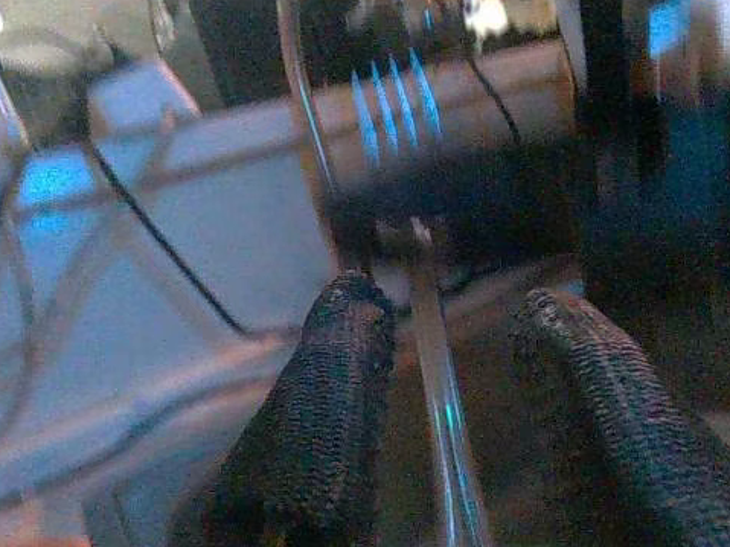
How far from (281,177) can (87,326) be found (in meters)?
0.20

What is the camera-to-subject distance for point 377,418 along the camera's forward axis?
72 millimetres

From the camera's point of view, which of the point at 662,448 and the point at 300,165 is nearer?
the point at 662,448

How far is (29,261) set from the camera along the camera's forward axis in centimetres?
47.4

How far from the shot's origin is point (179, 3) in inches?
26.18

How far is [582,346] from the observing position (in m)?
0.08

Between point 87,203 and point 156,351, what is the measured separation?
130 millimetres

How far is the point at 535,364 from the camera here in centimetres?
8.4

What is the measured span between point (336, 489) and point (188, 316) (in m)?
0.50

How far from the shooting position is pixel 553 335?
3.19 inches

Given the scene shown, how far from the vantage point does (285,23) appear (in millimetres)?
504

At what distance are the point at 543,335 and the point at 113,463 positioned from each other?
47.3 cm

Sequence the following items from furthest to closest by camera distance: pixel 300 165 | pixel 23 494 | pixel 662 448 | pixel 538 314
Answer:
1. pixel 300 165
2. pixel 23 494
3. pixel 538 314
4. pixel 662 448

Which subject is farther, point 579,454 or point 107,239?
point 107,239

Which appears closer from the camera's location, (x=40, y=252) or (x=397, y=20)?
(x=397, y=20)

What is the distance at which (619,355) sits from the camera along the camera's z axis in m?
0.07

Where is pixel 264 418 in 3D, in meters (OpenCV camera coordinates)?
(-0.011, 0.016, 0.069)

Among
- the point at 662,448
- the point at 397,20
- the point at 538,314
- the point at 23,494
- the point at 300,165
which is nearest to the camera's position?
the point at 662,448

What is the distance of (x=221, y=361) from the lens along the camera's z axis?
1.785 feet

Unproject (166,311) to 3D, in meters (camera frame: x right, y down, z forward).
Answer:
(-0.164, 0.032, 0.529)

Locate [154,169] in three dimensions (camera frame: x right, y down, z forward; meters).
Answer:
(-0.167, -0.083, 0.505)

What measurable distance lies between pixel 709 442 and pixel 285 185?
0.53 meters

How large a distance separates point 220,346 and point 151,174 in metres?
0.16
